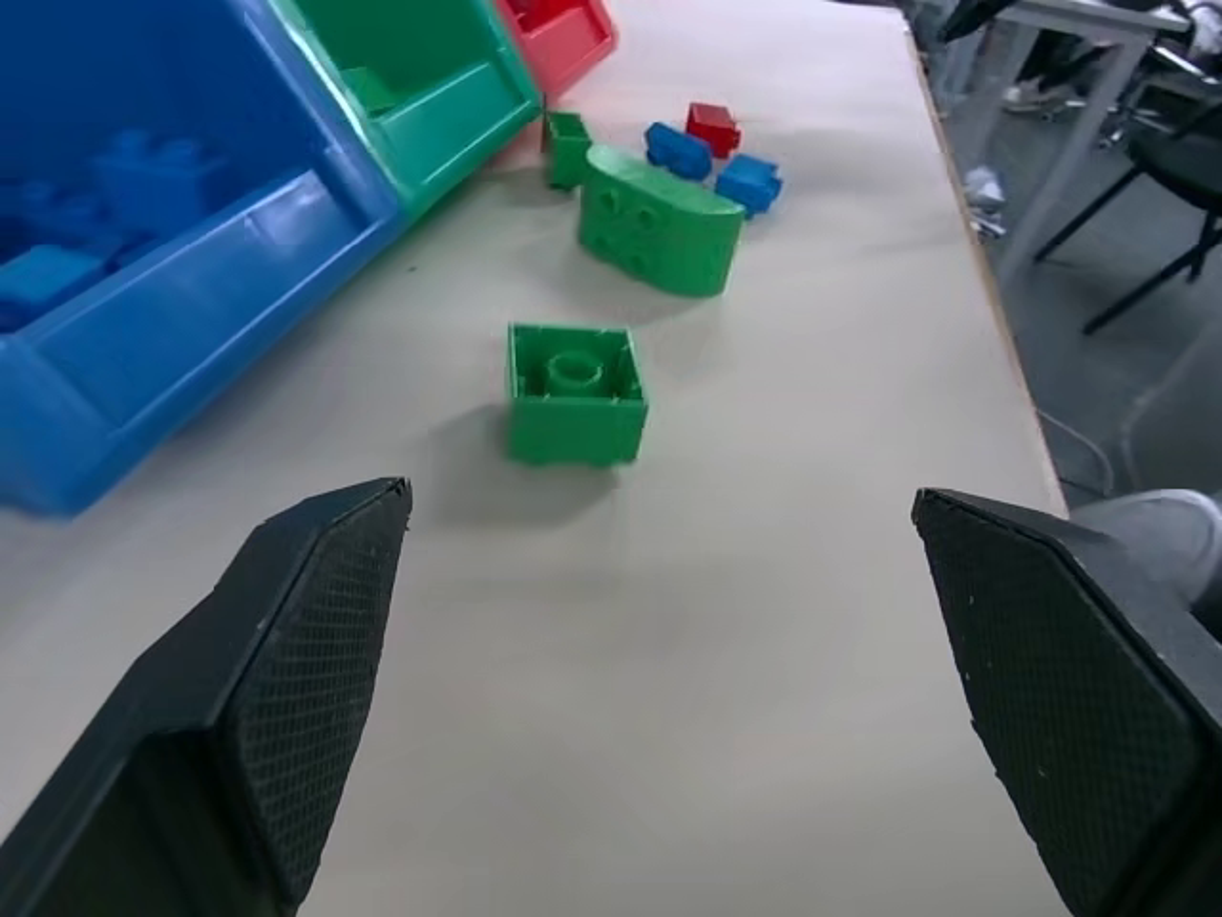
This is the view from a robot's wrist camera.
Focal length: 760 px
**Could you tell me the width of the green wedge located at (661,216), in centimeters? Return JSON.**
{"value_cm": 3.5}

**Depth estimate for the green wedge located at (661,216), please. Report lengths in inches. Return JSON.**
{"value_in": 9.6}

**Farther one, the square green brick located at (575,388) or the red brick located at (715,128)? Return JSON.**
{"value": "red brick"}

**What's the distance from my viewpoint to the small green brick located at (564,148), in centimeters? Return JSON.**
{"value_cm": 28.9}

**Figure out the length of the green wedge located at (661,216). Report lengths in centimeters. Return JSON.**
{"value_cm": 5.7}

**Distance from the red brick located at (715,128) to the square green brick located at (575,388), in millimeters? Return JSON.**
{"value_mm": 219}

